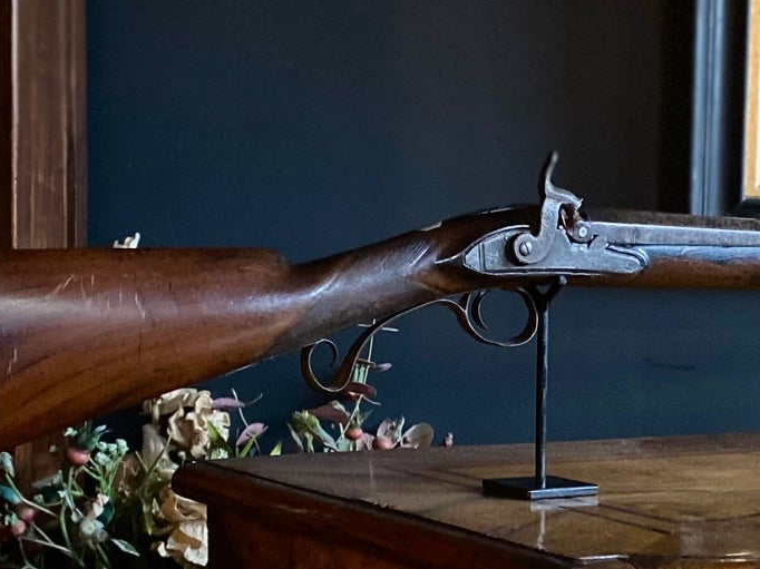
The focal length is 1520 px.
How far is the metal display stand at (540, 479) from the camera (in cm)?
136.1
